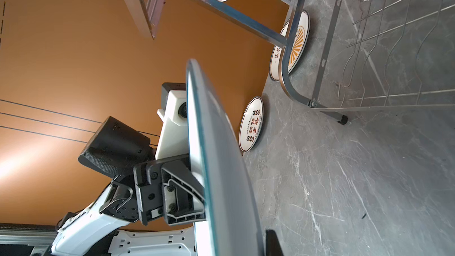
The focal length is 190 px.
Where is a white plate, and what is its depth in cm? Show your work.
Location: (253, 115)
Opposite edges: (244, 151), (258, 97)
Span in the image = sqrt((258 - 244)**2 + (151 - 97)**2) = 56 px
True span ~ 19.6 cm
Depth = focal length * true span / span in the image = 190 * 19.6 / 56 = 66.5 cm
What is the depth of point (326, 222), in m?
0.33
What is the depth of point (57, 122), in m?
0.61
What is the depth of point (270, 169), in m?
0.54
